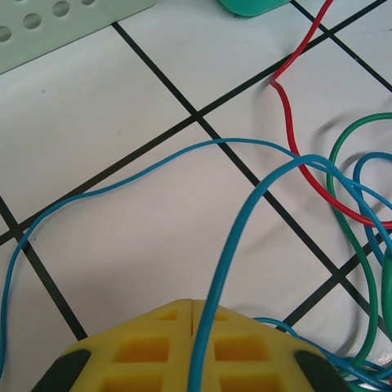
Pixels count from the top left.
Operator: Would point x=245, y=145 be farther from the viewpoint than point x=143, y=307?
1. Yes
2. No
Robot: 1
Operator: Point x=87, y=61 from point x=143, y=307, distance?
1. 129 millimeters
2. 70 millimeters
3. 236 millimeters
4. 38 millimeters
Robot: 1
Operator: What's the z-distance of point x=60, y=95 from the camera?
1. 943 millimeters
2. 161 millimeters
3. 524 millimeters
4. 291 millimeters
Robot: 2
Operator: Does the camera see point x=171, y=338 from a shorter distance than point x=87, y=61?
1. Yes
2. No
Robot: 1
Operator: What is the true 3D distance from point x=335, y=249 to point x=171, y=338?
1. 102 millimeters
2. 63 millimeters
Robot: 1
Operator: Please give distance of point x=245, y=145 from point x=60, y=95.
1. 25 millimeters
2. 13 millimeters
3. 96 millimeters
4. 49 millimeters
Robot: 3
